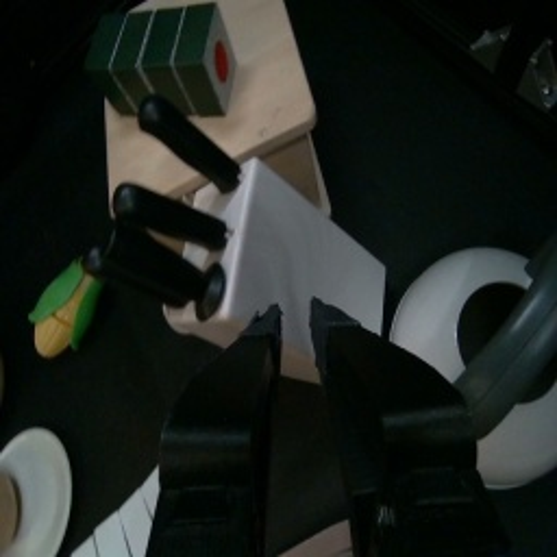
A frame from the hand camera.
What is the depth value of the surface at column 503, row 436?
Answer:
7.6 in
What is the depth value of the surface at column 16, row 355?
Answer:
14.8 in
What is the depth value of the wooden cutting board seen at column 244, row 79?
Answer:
9.2 in
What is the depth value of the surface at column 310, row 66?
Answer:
14.9 in
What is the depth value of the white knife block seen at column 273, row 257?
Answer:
7.5 in
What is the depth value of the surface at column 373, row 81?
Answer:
13.7 in
